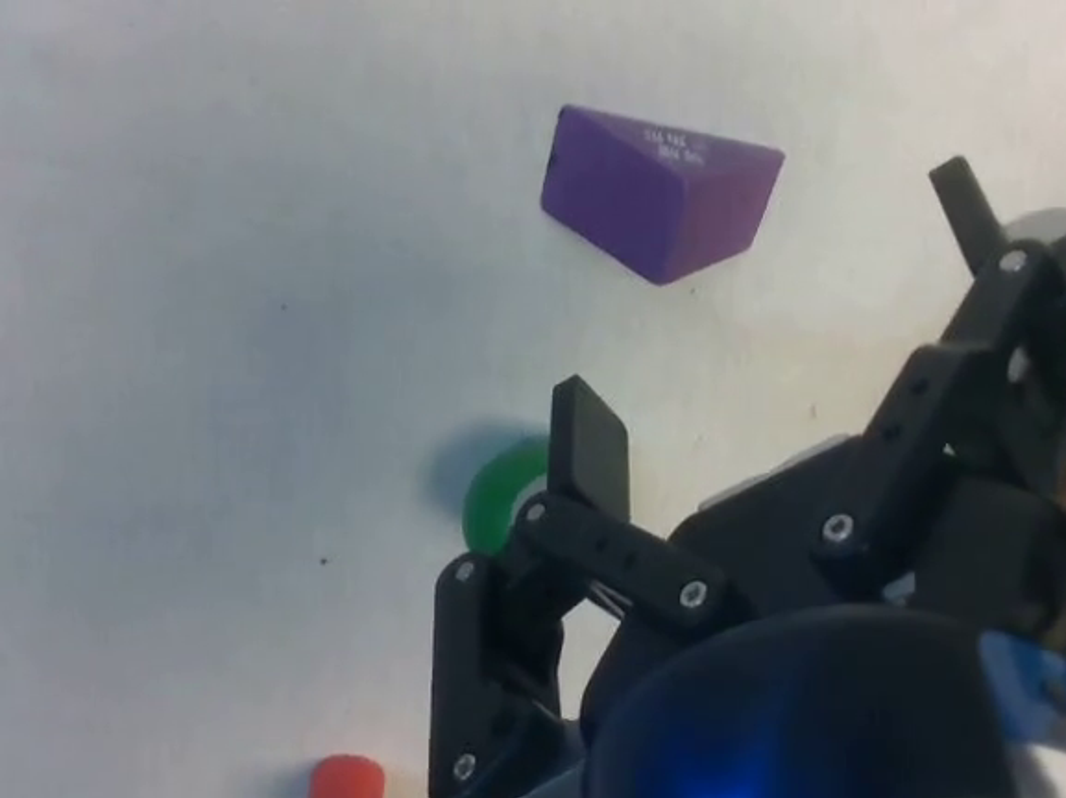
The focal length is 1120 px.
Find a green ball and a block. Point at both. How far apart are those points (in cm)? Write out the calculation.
Green ball: pixel (510, 479), depth ~ 32.2 cm
Block: pixel (671, 202), depth ~ 26.4 cm
Offset in the image plane ~ 7.8 cm
Depth offset = 32.2 - 26.4 = 5.8 cm
Total distance = sqrt(offset in the image plane**2 + depth offset**2) = sqrt(7.8**2 + 5.8**2) = 9.7 cm
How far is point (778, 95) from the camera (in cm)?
28.0
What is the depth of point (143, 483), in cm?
35.2
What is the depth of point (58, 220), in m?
0.29
